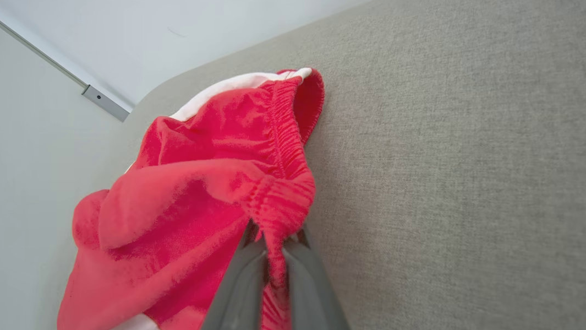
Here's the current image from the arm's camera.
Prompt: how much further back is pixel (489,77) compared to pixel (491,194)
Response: ~31 mm

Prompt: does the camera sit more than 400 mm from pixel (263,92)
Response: nope

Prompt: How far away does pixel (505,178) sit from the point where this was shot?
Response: ~115 mm

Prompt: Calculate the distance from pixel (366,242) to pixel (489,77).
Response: ~110 mm

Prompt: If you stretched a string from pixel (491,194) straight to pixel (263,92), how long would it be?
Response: ~135 mm

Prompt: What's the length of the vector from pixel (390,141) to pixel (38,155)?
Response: ~999 mm

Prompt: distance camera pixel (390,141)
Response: ~154 mm

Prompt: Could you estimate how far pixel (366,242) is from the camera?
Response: ~130 mm

